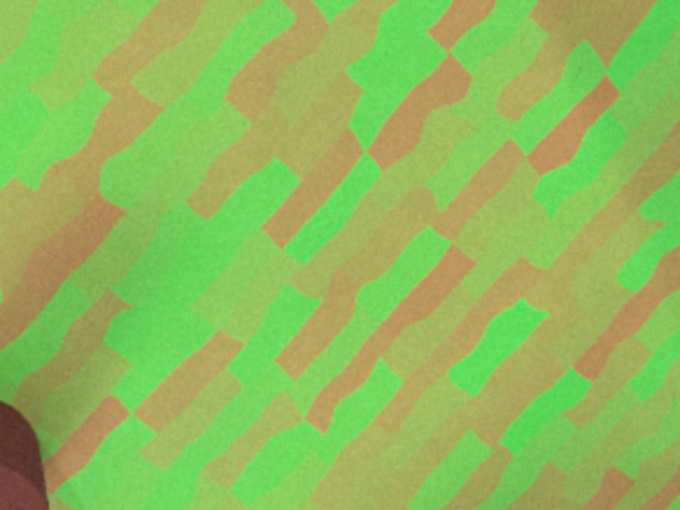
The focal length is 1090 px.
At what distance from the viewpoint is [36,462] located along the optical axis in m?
0.235

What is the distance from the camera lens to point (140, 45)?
0.243 metres

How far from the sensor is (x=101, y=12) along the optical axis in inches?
9.41

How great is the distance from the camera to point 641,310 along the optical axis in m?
0.303

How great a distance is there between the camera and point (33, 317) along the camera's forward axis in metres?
0.250
